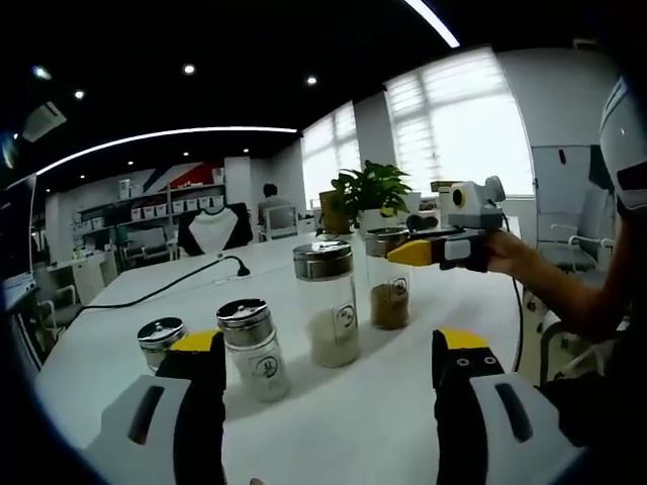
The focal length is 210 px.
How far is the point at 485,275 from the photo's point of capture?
1.148 ft

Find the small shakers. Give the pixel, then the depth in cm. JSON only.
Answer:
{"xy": [253, 349], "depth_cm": 13.5}

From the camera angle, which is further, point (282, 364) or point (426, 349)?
point (426, 349)

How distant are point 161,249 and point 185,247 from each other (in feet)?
11.439

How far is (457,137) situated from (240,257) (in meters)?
2.415

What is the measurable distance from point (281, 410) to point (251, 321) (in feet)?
0.286

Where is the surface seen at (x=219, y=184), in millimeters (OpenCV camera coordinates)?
(-2601, -1321, 4414)

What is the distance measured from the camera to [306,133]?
13.327 ft

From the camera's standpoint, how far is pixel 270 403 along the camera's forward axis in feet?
0.461

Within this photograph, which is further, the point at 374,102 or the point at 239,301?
the point at 374,102

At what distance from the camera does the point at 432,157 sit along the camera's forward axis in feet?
7.182

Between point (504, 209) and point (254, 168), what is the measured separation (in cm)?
525.6

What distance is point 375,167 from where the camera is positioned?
96.7cm

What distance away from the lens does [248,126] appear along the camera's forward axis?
128.28 inches

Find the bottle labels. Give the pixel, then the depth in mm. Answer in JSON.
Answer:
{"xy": [347, 316], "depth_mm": 185}

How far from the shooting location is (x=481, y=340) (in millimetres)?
79

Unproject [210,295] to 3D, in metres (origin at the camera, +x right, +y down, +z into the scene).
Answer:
(-0.265, 0.122, 0.407)

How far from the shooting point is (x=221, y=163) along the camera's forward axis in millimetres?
4572

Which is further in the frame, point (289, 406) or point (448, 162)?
point (448, 162)
